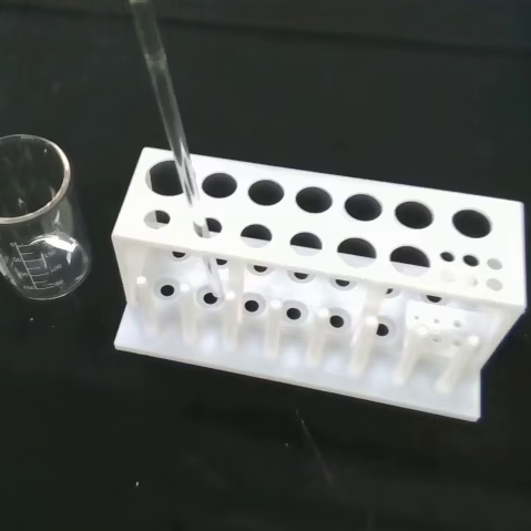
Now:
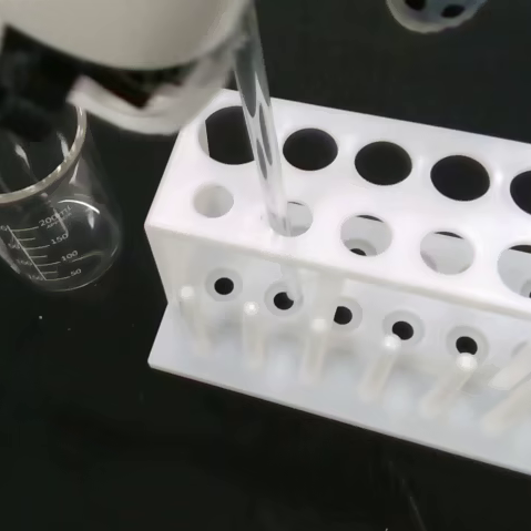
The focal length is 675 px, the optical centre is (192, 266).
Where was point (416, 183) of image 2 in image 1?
[286, 203]
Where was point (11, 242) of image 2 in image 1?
[16, 256]
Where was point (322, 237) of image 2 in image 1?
[228, 237]
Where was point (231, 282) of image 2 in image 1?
[172, 287]
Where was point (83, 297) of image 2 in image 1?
[63, 303]
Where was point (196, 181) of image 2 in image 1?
[145, 207]
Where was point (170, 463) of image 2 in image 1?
[132, 413]
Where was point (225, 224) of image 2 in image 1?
[164, 232]
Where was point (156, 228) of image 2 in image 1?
[119, 237]
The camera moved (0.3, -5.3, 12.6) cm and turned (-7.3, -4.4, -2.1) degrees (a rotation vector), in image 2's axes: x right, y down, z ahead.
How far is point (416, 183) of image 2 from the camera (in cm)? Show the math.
In image 1: (286, 203)
Lens distortion: small
Without the rotation = (286, 203) rotated by (7.3, 4.4, 2.1) degrees = (346, 118)
Parallax in x = 346 - 416 = -70 px
Pixels from centre = 346 - 192 = 154 px
Depth = (focal length · move right - pixels from centre · move ahead) / parallax = (675 · 0.3 - 154 · 12.6) / (-70) = (202.5 - 1940.4) / (-70) = -1737.9 / (-70) = 24.8 cm
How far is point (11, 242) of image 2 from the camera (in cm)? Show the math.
In image 1: (16, 256)
Lens distortion: small
Without the rotation = (16, 256) rotated by (7.3, 4.4, 2.1) degrees = (71, 165)
Parallax in y = 165 - 242 = -77 px
Pixels from centre = 165 - 266 = -101 px
Depth = (focal length · move down - pixels from centre · move ahead) / parallax = (675 · (-5.3) - (-101) · 12.6) / (-77) = (-3577.5 - (-1272.6)) / (-77) = -2304.9 / (-77) = 29.9 cm
